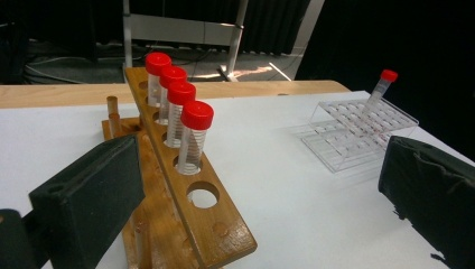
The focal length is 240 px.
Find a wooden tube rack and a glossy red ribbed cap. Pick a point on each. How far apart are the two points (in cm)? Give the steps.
Wooden tube rack: pixel (202, 238), depth ≈ 14.2 cm
Glossy red ribbed cap: pixel (182, 90), depth ≈ 17.6 cm
Offset in the image plane ≈ 9.5 cm
Depth offset = 17.6 - 14.2 = 3.4 cm
Distance = √(offset in the image plane² + depth offset²) = √(9.5² + 3.4²) = 10.1 cm
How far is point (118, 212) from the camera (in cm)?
7.2
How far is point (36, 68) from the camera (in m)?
1.467
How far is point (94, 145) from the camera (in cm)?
29.1
